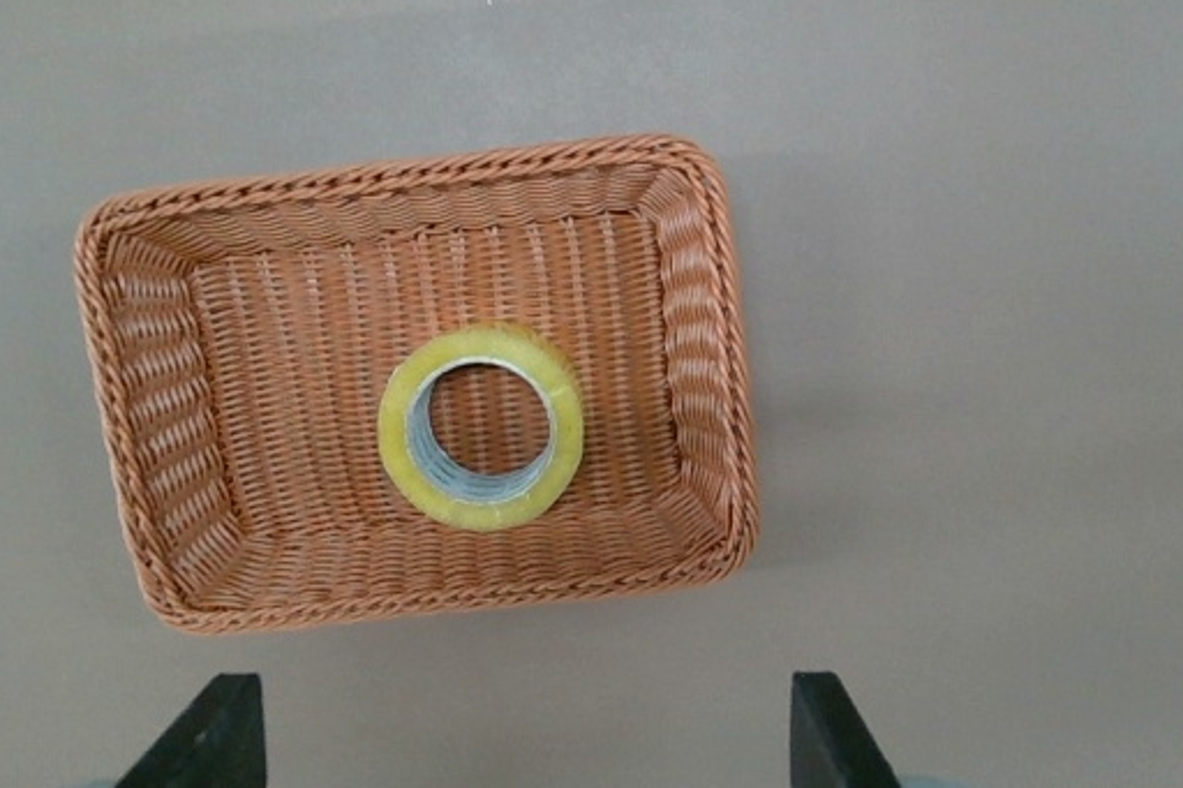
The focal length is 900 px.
Prompt: Is this statement false or true: the tape is smaller than the basket seen at [421, 176] in real life?
Response: true

Prompt: In the sentence 'the basket seen at [421, 176] is ___ than the tape', which word makes the sentence true, bigger or smaller?
Response: bigger

Prompt: With the gripper at the image centre, which of its sides is less likely to bump the tape, right or left?
Response: right

